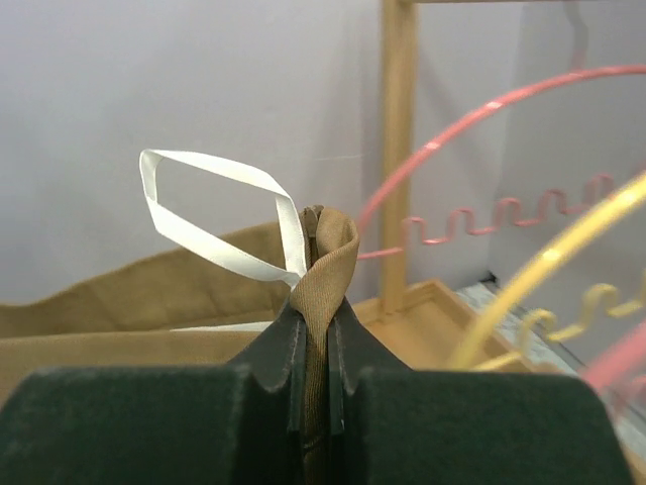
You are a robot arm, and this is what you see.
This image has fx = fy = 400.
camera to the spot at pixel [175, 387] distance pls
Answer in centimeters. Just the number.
3.4
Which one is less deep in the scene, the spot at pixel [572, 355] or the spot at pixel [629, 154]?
spot at pixel [629, 154]
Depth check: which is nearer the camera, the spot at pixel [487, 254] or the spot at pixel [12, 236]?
spot at pixel [12, 236]
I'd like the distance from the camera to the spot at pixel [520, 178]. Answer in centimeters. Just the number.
73.3
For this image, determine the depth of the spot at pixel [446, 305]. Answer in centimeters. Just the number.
78.1
